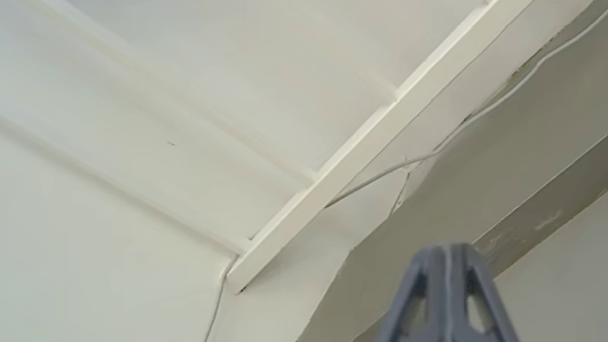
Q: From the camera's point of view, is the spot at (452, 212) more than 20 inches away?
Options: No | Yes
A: Yes
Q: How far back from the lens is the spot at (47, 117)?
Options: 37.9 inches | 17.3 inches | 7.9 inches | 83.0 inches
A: 37.9 inches
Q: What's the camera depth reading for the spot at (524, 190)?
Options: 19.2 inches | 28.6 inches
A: 28.6 inches
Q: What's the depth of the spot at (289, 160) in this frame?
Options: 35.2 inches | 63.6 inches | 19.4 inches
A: 35.2 inches
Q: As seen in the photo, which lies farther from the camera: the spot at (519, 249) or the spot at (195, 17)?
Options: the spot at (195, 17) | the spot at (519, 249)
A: the spot at (195, 17)
